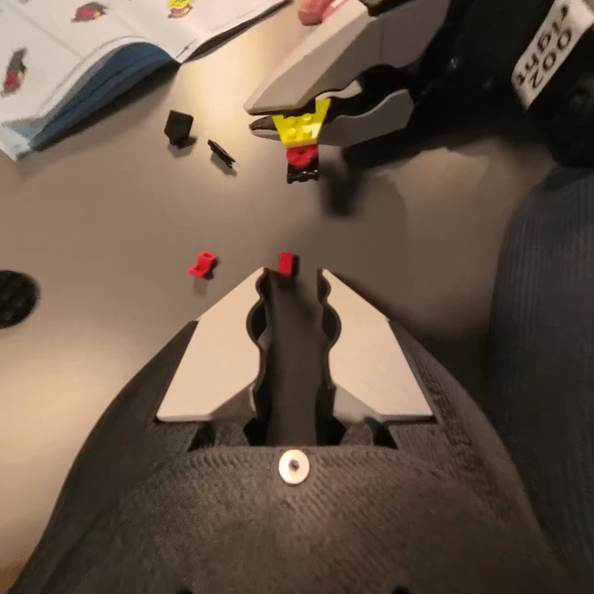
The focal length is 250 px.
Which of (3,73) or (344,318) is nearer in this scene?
(344,318)

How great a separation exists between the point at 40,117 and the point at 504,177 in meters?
0.33

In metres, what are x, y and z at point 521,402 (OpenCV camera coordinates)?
(0.115, 0.054, 0.128)

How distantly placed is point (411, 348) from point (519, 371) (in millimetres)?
98

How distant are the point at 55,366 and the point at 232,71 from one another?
0.781 feet

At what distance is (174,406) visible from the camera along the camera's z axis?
0.213ft

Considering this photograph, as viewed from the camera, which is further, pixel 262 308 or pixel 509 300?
pixel 509 300

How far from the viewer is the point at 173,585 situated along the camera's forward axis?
37mm

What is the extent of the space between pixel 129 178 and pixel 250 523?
194mm

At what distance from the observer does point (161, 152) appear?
0.17 metres

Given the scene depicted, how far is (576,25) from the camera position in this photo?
0.12 metres

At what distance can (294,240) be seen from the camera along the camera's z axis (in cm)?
16.6

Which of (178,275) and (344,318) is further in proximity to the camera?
(178,275)

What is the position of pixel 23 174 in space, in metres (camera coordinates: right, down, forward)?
(-0.168, -0.075, 0.153)

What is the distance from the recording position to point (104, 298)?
14.1cm

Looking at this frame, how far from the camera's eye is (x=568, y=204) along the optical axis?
0.14 metres

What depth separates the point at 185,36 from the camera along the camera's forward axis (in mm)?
196
